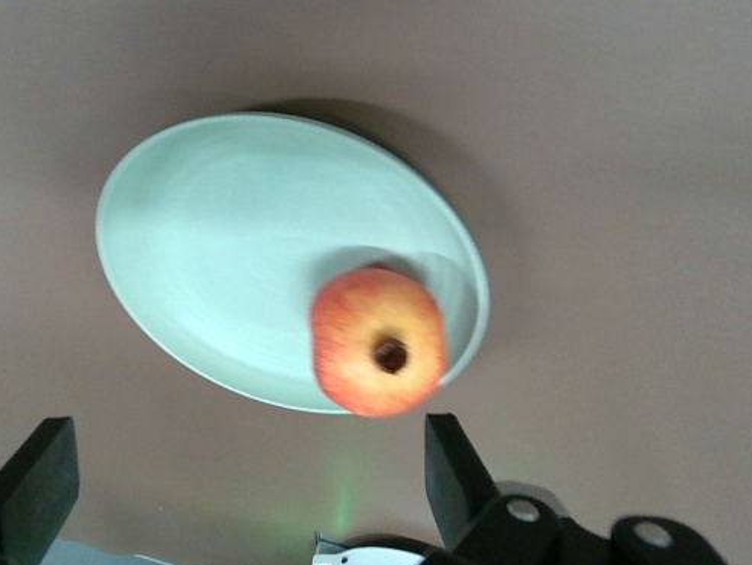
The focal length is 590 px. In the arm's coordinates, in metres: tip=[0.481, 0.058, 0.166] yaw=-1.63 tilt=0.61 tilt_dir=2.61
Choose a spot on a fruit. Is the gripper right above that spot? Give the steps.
Fruit: pixel (377, 344)
Where the gripper would land: (362, 147)
Gap right in the picture ≈ 0.024 m
Gap up in the picture ≈ -0.078 m
Picture right, in the arm's axes = (cos(yaw), sin(yaw)) = (cos(-1.63), sin(-1.63)) = (-0.059, -0.998)
Picture up, in the arm's axes = (-sin(yaw), cos(yaw)) = (0.998, -0.059)
Move = gap right × picture right + gap up × picture up = 0.024 × (-0.059, -0.998) + (-0.078) × (0.998, -0.059) = (-0.079, -0.019) m
Target = tip + move = (0.481, 0.058) + (-0.079, -0.019) = (0.402, 0.039) m
Distance to move = √((-0.079)² + (-0.019)²) = 0.081 m
Lined up (within 0.02 m)? 0.081 ≥ 0.02, so no
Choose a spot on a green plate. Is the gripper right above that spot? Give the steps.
Green plate: pixel (241, 238)
Where the gripper would land: (362, 147)
Gap right in the picture ≈ -0.068 m
Gap up in the picture ≈ -0.079 m
Picture right, in the arm's axes = (cos(yaw), sin(yaw)) = (cos(-1.63), sin(-1.63)) = (-0.059, -0.998)
Picture up, in the arm's axes = (-sin(yaw), cos(yaw)) = (0.998, -0.059)
Move = gap right × picture right + gap up × picture up = -0.068 × (-0.059, -0.998) + (-0.079) × (0.998, -0.059) = (-0.075, 0.073) m
Target = tip + move = (0.481, 0.058) + (-0.075, 0.073) = (0.406, 0.131) m
Distance to move = √((-0.075)² + 0.073²) = 0.105 m
Lined up (within 0.02 m)? 0.105 ≥ 0.02, so no
